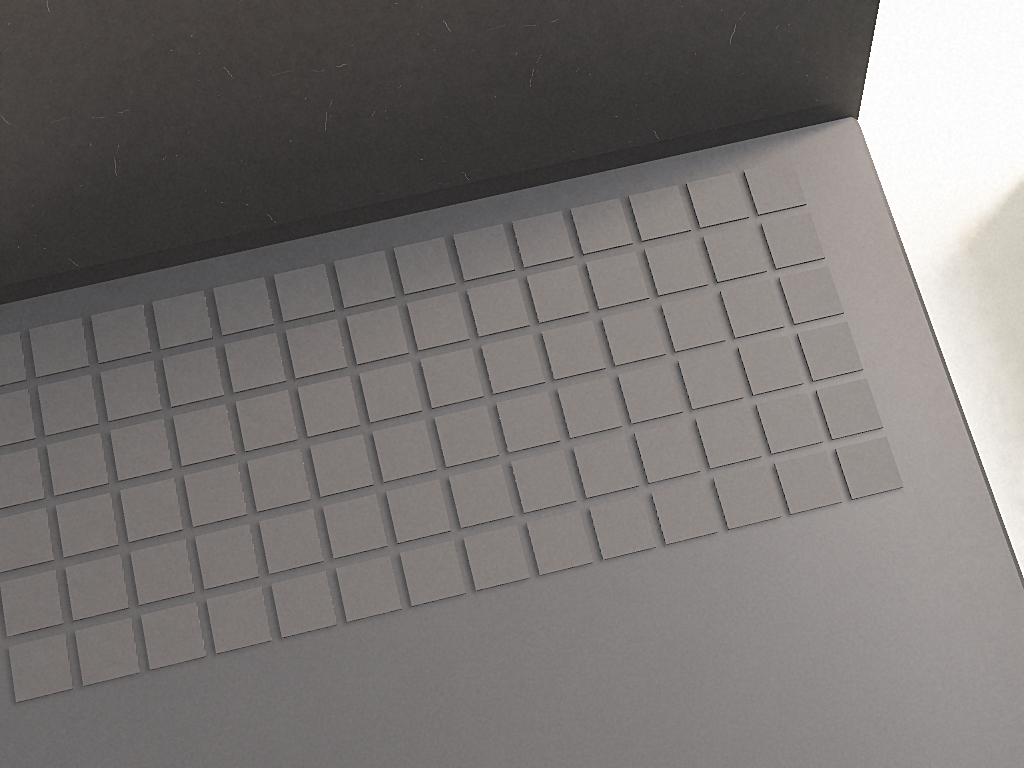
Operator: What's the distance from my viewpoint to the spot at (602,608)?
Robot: Around 0.430 meters
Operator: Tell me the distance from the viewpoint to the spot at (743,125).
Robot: Around 0.474 meters
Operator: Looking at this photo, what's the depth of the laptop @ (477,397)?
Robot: Around 0.450 meters
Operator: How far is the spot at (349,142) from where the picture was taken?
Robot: Around 0.438 meters
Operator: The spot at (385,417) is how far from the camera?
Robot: Around 0.448 meters
